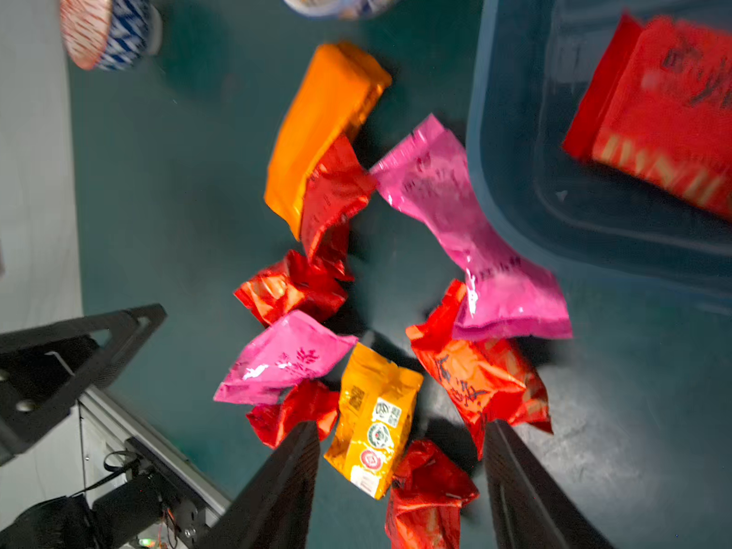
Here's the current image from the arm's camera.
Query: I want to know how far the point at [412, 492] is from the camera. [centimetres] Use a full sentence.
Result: Relative to the camera, the point at [412, 492] sits at a depth of 18.4 centimetres.
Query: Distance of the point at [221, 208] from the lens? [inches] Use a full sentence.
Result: The point at [221, 208] lies at roughly 13.1 inches from the camera.
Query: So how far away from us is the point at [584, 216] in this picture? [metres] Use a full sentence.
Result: The distance from the camera to the point at [584, 216] is 0.154 metres.
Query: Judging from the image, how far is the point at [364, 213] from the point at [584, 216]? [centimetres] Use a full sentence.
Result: From the point at [364, 213] to the point at [584, 216] it is 14.2 centimetres.
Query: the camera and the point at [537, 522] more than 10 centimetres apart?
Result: no
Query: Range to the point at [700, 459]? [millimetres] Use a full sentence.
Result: The camera sees the point at [700, 459] at a depth of 140 millimetres.
